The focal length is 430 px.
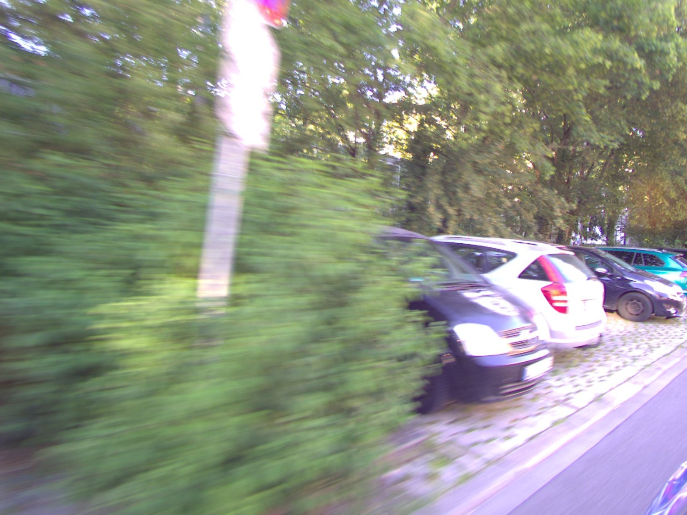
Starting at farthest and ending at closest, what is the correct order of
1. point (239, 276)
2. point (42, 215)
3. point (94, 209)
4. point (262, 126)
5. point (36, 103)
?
point (94, 209), point (36, 103), point (42, 215), point (262, 126), point (239, 276)

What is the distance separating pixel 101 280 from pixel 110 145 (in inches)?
90.5

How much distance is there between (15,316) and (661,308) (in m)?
10.4

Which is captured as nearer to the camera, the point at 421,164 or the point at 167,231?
the point at 167,231

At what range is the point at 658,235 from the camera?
2235cm

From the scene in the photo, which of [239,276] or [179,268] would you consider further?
[179,268]

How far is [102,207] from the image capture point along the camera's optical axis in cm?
407

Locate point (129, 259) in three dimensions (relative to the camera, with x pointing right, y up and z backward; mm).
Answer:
(-1445, -15, -2923)

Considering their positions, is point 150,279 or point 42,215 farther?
point 42,215

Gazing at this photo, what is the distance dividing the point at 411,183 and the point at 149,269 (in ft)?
23.8

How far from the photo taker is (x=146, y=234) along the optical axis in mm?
2381

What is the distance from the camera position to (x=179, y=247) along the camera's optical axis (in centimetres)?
249

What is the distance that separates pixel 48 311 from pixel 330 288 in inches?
64.3

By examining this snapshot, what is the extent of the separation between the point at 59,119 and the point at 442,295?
3530 millimetres

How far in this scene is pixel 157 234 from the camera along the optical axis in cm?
246

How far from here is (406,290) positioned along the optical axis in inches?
126

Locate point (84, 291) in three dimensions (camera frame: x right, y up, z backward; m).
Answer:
(-1.67, -0.21, -2.80)

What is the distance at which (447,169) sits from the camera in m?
9.59

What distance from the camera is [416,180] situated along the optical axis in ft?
30.6

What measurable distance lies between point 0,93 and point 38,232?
104 centimetres

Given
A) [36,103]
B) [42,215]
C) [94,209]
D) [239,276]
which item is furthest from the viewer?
[94,209]

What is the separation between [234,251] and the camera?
8.19 ft

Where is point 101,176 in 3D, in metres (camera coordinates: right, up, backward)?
(-2.44, 0.79, -4.36)
